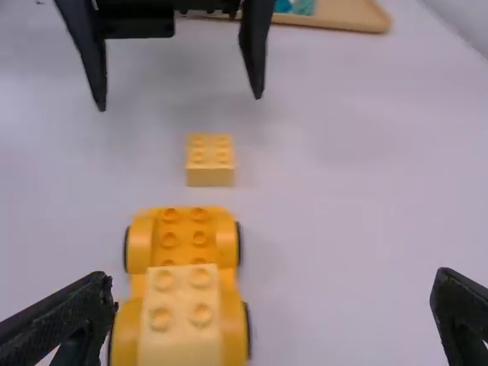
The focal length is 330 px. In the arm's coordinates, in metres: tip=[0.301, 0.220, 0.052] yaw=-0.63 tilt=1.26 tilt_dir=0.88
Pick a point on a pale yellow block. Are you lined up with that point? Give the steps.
Pale yellow block: pixel (180, 326)
Where the gripper would land, going straight down: (248, 355)
Error right in the picture ≈ -0.030 m
Error up in the picture ≈ 0.007 m
Picture right, in the arm's axes = (cos(yaw), sin(yaw)) = (cos(-0.63), sin(-0.63)) = (0.808, -0.589)
Picture up, in the arm's axes = (-sin(yaw), cos(yaw)) = (0.589, 0.808)
Move = error right × picture right + error up × picture up = -0.030 × (0.808, -0.589) + 0.007 × (0.589, 0.808) = (-0.020, 0.023) m
Goal = tip + move = (0.301, 0.220) + (-0.020, 0.023) = (0.281, 0.243) m
Length of the move = √((-0.020)² + 0.023²) = 0.030 m
Lined up (within 0.02 m)? 0.030 ≥ 0.02, so no
